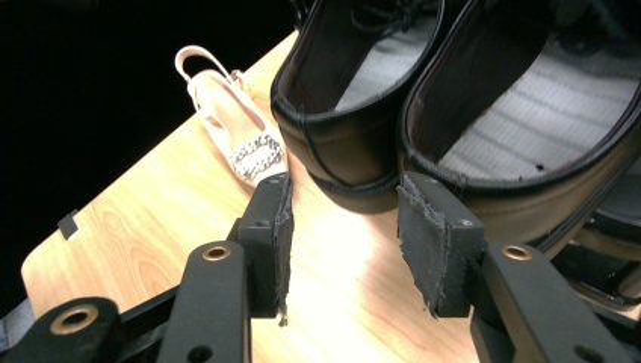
Can you tell me which is farther away, the white buckled sandal at (242, 126) or the point at (460, 44)?
A) the point at (460, 44) B) the white buckled sandal at (242, 126)
=> B
How far away does the point at (180, 203) sit from the point where this was shot?
A) 11.7 inches B) 16.6 inches
=> B
Depth of the point at (616, 142) from the viewer?
A) 40.2 inches B) 4.2 inches C) 18.9 inches D) 8.9 inches
=> B
how far away is the point at (404, 344) from the camera in this shot
A) 5.4 inches B) 10.0 inches
=> B
Need depth of the point at (531, 292) from the camera.
A) 15.1 inches B) 2.3 inches C) 4.3 inches D) 8.0 inches
=> B
